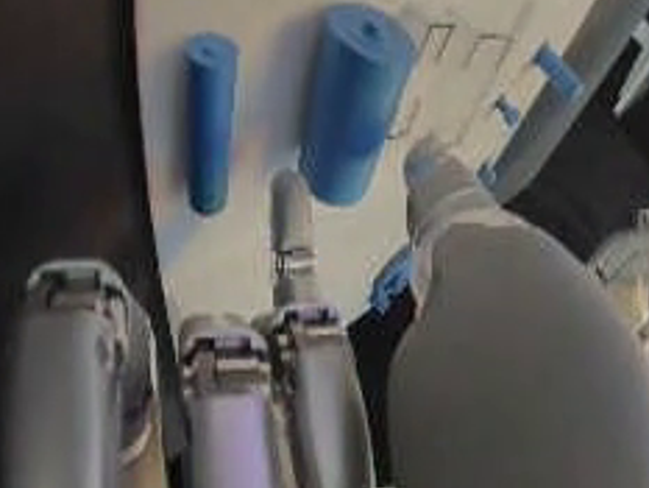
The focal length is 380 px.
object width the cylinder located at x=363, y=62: 3 cm
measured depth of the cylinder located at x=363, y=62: 11 cm
